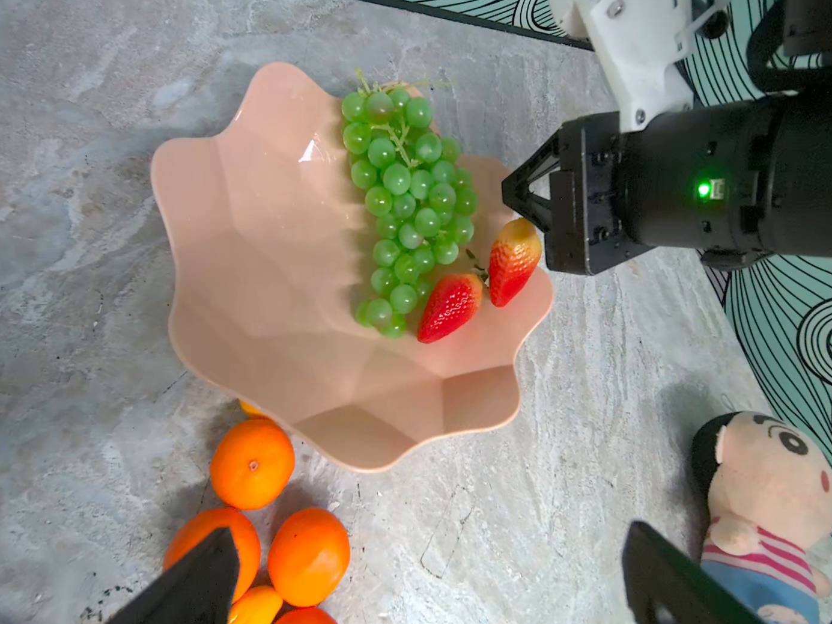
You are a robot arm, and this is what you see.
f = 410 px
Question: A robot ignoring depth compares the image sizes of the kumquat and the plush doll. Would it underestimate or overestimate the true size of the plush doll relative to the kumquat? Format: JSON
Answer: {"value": "underestimate"}

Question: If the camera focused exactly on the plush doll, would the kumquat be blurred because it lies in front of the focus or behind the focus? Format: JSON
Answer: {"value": "in front of the focus"}

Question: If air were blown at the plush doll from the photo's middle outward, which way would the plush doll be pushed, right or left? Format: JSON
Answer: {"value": "right"}

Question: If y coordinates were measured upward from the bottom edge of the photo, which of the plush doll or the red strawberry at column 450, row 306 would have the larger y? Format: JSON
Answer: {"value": "the red strawberry"}

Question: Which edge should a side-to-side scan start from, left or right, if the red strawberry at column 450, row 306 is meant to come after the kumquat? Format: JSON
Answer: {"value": "left"}

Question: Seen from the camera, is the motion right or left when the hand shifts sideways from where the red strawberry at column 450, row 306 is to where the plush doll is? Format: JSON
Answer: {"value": "right"}

